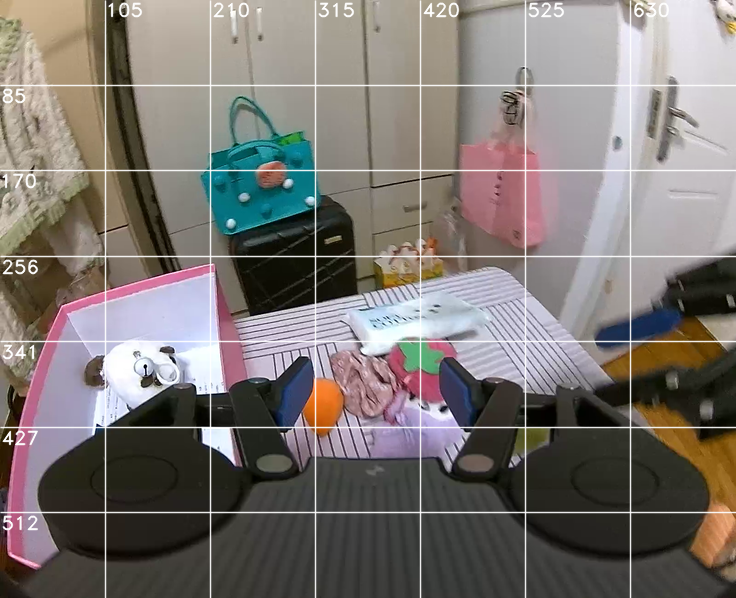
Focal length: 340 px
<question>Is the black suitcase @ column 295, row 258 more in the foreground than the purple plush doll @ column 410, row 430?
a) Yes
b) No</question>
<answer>b</answer>
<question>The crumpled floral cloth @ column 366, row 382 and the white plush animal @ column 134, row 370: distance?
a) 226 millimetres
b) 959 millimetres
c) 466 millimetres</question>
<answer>a</answer>
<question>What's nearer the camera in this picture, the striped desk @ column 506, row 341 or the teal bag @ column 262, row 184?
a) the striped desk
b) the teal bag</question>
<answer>a</answer>
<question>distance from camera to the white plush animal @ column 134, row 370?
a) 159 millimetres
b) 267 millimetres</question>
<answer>b</answer>
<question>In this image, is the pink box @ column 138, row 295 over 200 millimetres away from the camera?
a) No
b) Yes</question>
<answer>b</answer>
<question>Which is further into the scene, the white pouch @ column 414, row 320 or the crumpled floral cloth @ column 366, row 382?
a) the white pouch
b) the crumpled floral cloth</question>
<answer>a</answer>
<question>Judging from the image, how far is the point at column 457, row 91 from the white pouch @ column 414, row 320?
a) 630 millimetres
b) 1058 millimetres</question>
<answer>b</answer>
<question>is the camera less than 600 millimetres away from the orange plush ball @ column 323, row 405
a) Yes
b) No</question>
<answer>a</answer>
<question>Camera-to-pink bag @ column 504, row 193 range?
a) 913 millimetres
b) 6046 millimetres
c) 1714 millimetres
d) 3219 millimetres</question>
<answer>a</answer>
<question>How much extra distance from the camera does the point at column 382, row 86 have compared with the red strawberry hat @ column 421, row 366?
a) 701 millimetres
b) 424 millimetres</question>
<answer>a</answer>
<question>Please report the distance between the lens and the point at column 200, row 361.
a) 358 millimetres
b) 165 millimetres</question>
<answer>a</answer>
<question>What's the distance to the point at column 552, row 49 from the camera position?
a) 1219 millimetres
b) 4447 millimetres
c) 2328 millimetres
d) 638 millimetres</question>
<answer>d</answer>
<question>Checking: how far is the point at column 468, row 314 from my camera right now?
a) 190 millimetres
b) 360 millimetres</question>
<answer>b</answer>
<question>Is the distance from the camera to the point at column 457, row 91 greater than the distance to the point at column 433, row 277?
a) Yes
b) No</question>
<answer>b</answer>
